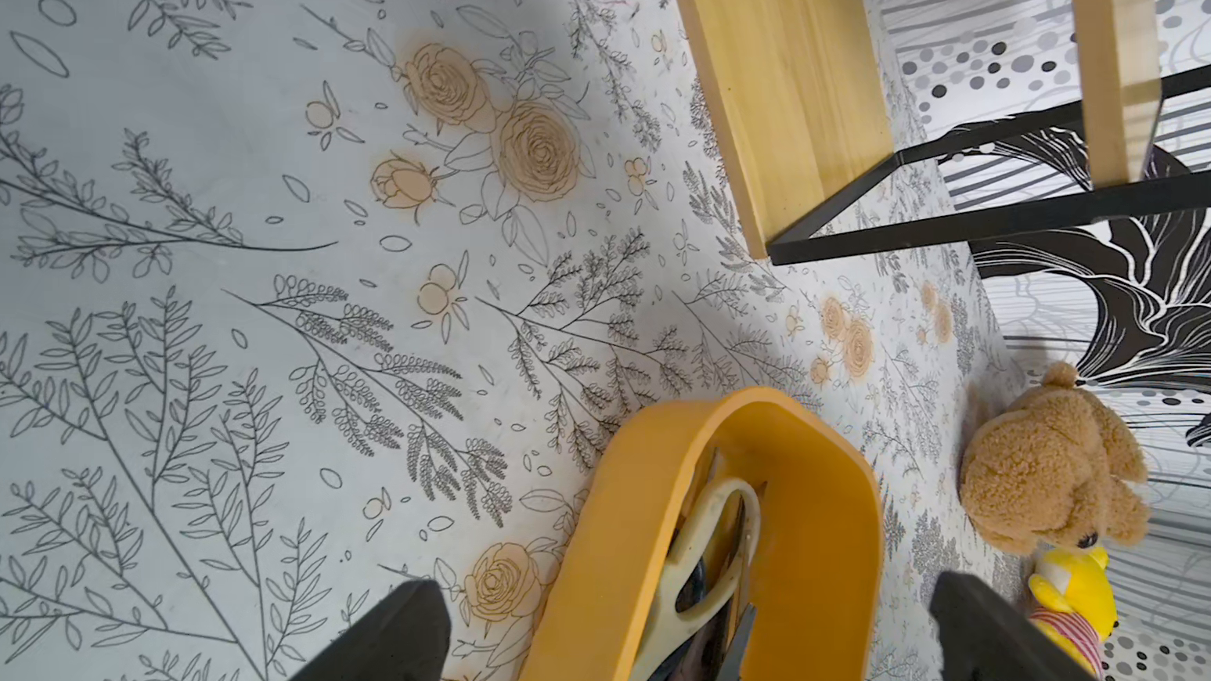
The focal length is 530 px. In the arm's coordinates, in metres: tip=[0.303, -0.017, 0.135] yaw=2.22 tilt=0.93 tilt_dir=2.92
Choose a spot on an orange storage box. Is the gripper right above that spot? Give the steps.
Orange storage box: at (819, 556)
Where the gripper would land: (419, 476)
Offset right in the image ~ 0.197 m
Offset up in the image ~ -0.068 m
Image right, in the arm's axes = (cos(yaw), sin(yaw)) = (cos(2.22), sin(2.22)) = (-0.605, 0.797)
Image up, in the arm's axes = (-sin(yaw), cos(yaw)) = (-0.797, -0.605)
Move = offset right * image right + offset up * image up = 0.197 * (-0.605, 0.797) + (-0.068) * (-0.797, -0.605) = (-0.065, 0.198) m
New position = tip + move = (0.303, -0.017) + (-0.065, 0.198) = (0.238, 0.181) m
Length of the move = sqrt((-0.065)**2 + 0.198**2) = 0.208 m
Lined up (within 0.02 m)? 0.208 >= 0.02, so no
